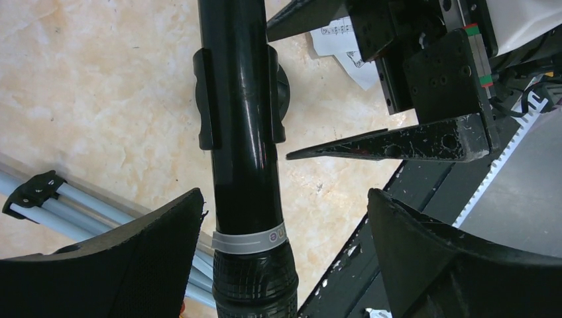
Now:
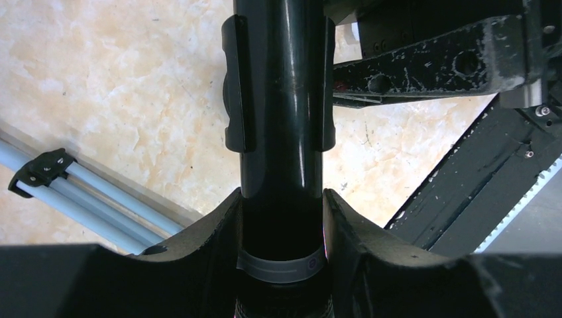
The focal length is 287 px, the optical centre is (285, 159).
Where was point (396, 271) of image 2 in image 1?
on the gripper
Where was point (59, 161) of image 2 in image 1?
[50, 182]
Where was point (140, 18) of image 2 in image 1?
[121, 47]
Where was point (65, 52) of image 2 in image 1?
[52, 81]
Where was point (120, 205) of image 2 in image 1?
[111, 220]
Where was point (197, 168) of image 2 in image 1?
[182, 180]
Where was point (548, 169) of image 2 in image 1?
[498, 159]
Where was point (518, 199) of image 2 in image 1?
[476, 187]
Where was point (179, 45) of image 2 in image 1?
[158, 69]
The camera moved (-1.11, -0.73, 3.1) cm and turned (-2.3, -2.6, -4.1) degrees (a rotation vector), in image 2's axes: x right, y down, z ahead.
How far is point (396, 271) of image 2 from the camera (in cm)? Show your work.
In image 1: it moves with the camera, so can't triangulate
Depth by eye ≈ 5.3 cm
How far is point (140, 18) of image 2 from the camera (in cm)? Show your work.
In image 1: (121, 47)
Lens distortion: small
Without the rotation = (121, 47) rotated by (2.3, 2.6, 4.1) degrees = (144, 25)
Disparity in y = 25 - 18 = 7 px, too small to triangulate
Depth by eye ≈ 30.0 cm
